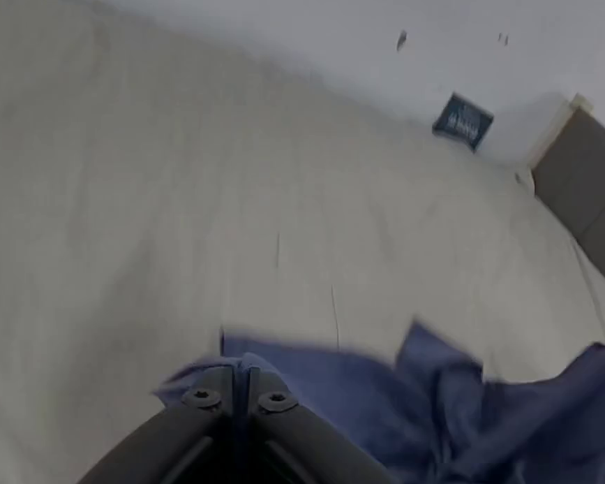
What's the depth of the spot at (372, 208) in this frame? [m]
I'd say 0.574 metres.
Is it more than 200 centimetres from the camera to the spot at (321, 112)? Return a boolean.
false
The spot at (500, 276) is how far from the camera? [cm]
The camera is 61.3 centimetres from the spot at (500, 276).
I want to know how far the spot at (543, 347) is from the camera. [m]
About 0.535 metres.
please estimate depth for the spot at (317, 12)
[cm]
Looks like 88.4 centimetres.
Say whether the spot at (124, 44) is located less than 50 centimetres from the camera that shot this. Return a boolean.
false
